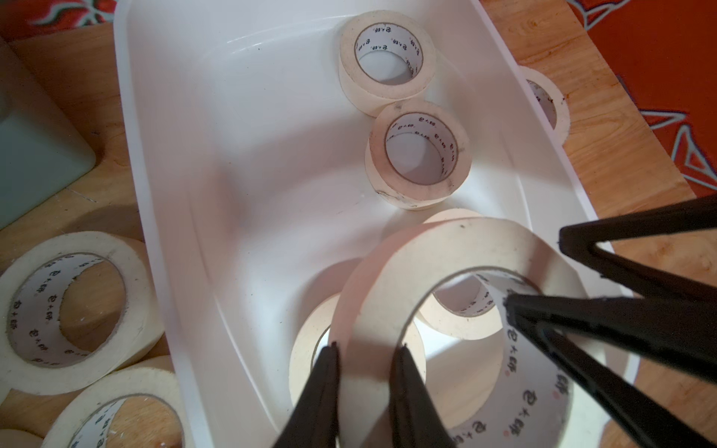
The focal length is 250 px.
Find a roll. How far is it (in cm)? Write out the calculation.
Location: (379, 30)
Edge pixels: (339, 77), (430, 39)
Size in pixels = √((430 − 339)² + (77 − 39)²) = 99 px
True size ≈ 11.9 cm
Distance = focal length × true size / size in pixels = 250 × 11.9 / 99 = 30.1 cm
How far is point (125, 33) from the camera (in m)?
0.19
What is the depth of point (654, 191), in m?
0.34
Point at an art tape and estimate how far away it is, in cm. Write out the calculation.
Location: (416, 117)
Edge pixels: (401, 207), (435, 104)
Size in pixels = √((435 − 401)² + (207 − 104)²) = 108 px
True size ≈ 11.5 cm
Distance = focal length × true size / size in pixels = 250 × 11.5 / 108 = 26.6 cm
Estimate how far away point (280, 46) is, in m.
0.31
